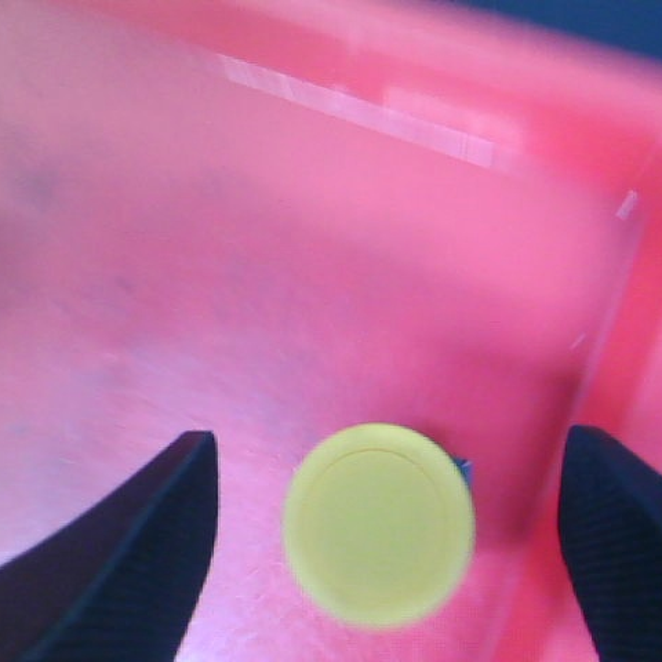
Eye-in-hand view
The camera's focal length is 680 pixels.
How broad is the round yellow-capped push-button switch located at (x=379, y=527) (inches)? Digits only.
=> 1.5
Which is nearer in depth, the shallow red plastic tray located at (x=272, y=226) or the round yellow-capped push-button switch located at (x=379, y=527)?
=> round yellow-capped push-button switch
